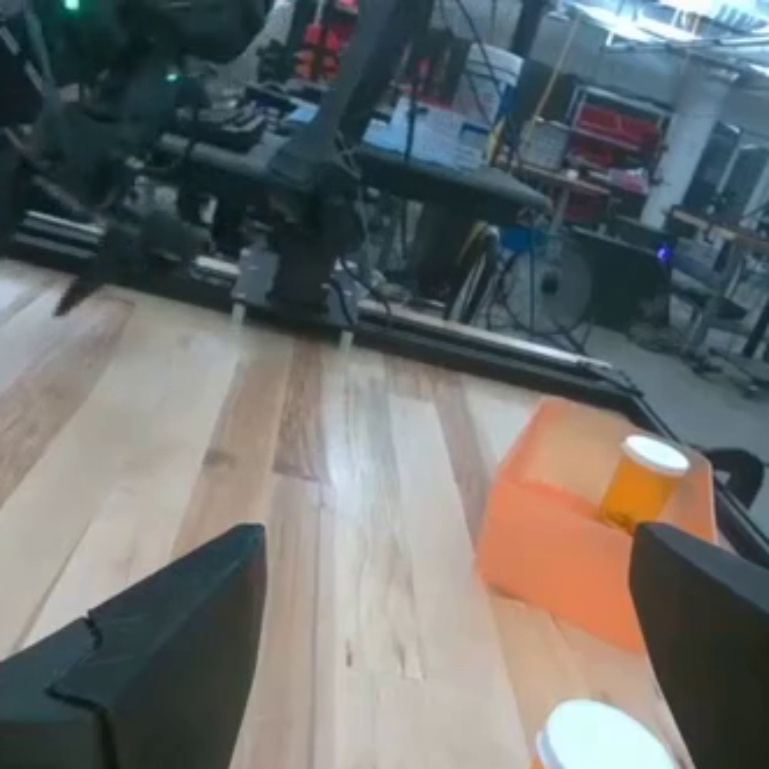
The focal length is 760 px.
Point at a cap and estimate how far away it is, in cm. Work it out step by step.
Position in the image: (658, 454)
Edge pixels: (625, 439), (687, 470)
Apparent size = sqrt((687 - 625)**2 + (470 - 439)**2) = 69 px
Real size ~ 4.6 cm
Depth = focal length * real size / apparent size = 760 * 4.6 / 69 = 50.7 cm
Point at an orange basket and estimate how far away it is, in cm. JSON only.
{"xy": [554, 554], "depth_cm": 42.4}
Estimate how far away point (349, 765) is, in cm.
30.1
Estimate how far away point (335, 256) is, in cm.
73.4
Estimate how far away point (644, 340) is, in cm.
444.7
